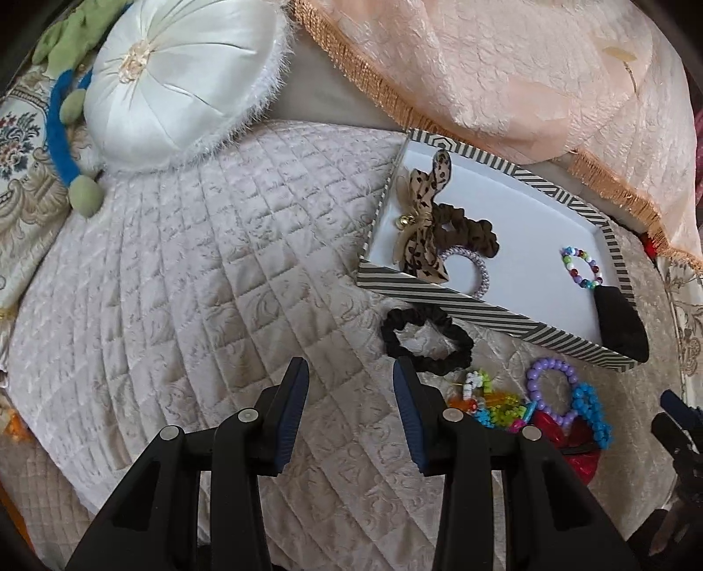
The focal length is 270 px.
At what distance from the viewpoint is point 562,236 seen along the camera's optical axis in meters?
0.27

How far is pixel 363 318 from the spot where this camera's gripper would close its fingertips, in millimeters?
75

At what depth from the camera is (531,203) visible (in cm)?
29.2

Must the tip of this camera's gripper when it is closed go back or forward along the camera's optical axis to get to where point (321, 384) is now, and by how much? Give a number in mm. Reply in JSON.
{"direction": "forward", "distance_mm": 46}

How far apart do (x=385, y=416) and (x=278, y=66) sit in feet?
1.29

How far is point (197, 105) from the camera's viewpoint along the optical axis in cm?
23.0

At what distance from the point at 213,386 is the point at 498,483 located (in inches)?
8.71

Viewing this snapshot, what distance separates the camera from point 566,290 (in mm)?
229

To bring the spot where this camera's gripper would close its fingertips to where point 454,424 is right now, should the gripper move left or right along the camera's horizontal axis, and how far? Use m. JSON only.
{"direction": "right", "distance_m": 0.031}

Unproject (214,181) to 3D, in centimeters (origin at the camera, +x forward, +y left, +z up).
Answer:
(27.7, 16.7, 13.8)

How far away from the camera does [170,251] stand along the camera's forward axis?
0.22 metres

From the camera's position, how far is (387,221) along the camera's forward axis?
0.800 feet

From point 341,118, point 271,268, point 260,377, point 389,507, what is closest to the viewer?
point 389,507

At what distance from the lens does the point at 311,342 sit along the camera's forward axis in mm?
192

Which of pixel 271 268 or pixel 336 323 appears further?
pixel 271 268

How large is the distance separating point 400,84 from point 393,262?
0.920 feet

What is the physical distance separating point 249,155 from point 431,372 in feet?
1.08

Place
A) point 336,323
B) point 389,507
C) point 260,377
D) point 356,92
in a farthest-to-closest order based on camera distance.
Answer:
1. point 356,92
2. point 336,323
3. point 260,377
4. point 389,507

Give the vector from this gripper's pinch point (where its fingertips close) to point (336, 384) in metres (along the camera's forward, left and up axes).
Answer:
(0.047, 0.010, -0.026)

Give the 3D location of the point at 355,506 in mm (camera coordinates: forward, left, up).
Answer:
(134, -2, -136)

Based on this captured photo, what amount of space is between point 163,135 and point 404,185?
310 millimetres

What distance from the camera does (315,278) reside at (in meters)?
0.22

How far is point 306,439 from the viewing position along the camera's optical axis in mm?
156

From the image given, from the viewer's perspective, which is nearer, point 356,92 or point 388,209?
point 388,209

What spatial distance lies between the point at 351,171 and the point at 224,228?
0.16 m

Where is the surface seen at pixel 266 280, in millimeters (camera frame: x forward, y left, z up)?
(216, 71, 12)

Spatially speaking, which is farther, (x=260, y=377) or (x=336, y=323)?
(x=336, y=323)
